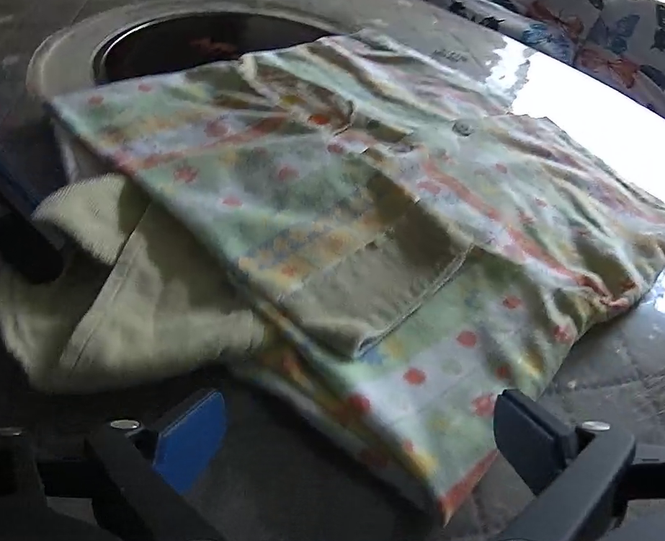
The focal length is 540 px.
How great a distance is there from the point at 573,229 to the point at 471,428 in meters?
0.177

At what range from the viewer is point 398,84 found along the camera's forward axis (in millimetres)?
411

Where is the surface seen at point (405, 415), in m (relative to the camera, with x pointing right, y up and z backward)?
(0.025, -0.050, -0.181)

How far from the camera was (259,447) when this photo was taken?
178 mm

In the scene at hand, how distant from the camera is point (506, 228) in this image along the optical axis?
0.288 m

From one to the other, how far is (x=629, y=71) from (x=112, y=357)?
1902mm

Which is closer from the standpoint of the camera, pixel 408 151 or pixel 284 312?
pixel 284 312

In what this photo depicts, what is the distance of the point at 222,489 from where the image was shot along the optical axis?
0.164 metres

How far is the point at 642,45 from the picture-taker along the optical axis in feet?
4.950

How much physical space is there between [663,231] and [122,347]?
13.12 inches

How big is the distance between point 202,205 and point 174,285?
0.042 metres

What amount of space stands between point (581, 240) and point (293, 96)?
212 mm

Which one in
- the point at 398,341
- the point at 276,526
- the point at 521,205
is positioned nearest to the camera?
the point at 276,526

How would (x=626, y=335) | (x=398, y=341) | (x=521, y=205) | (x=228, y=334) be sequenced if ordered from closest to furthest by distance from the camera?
(x=228, y=334)
(x=398, y=341)
(x=626, y=335)
(x=521, y=205)

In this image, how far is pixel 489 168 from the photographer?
0.330 meters

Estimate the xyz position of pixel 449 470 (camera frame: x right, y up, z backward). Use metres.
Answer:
(0.039, -0.067, -0.167)

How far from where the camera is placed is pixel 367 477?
17.7cm

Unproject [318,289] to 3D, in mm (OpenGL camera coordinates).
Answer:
(-6, -8, -216)

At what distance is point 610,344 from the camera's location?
0.807 feet

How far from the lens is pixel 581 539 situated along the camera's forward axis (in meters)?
0.060

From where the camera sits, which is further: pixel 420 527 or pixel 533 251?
pixel 533 251

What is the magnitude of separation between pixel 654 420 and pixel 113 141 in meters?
0.309

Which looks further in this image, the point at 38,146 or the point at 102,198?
the point at 38,146
